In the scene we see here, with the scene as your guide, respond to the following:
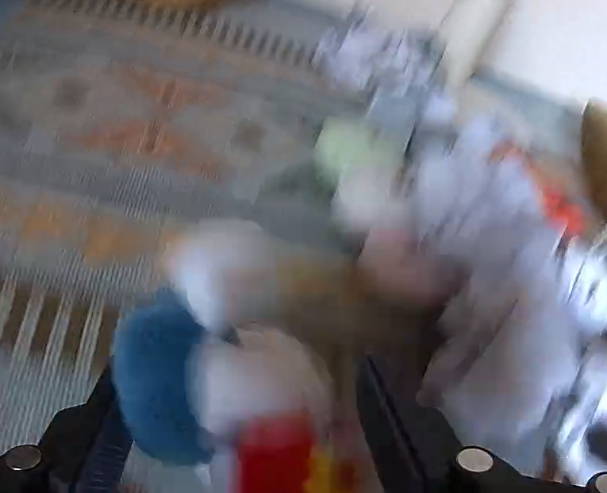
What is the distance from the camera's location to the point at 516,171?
250 millimetres

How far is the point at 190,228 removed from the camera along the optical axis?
20.1 centimetres

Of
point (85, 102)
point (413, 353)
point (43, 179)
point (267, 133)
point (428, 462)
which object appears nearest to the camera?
point (428, 462)

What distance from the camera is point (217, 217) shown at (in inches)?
8.34

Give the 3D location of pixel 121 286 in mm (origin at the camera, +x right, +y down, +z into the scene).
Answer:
(-66, 15, 168)

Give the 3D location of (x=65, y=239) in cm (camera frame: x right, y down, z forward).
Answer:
(-9.0, -0.3, 17.0)

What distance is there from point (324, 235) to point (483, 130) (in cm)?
16.4

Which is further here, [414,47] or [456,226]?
[414,47]

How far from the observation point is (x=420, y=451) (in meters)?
0.08

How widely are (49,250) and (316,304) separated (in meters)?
0.11

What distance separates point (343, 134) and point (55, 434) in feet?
0.68

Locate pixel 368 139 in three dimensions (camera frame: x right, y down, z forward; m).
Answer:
(0.035, -0.056, 0.251)

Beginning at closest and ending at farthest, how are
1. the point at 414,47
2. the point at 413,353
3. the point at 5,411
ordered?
the point at 5,411
the point at 413,353
the point at 414,47

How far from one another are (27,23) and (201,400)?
0.29 meters

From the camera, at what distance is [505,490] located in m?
0.07

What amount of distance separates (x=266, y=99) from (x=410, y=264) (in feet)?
0.50

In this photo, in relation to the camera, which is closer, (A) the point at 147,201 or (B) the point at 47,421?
(B) the point at 47,421

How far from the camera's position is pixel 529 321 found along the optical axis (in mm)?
169

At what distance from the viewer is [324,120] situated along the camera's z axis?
0.31 m

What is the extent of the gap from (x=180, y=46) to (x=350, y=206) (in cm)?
17.5

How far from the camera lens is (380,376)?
0.10m

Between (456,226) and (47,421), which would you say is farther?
(456,226)

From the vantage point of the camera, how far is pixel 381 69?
33.1 centimetres
